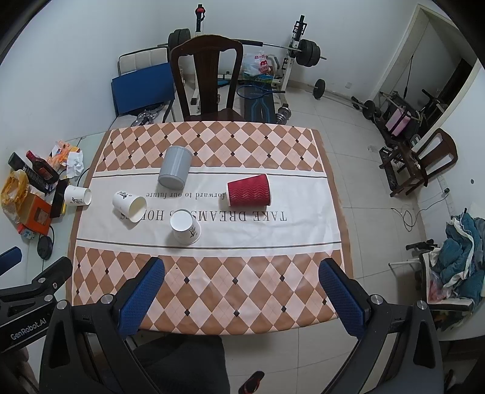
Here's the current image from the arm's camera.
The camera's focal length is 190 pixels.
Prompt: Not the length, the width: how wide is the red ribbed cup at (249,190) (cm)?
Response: About 7.5cm across.

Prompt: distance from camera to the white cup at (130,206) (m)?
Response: The camera is 0.412m from the white cup at (130,206).

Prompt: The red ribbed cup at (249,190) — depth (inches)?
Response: 18.2in or so.

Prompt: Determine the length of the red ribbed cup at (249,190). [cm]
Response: Roughly 10.8cm.

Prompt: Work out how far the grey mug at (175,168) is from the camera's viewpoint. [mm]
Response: The grey mug at (175,168) sits about 461mm away.

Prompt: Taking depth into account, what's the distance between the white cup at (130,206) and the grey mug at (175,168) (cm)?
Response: Looks like 15.4cm.

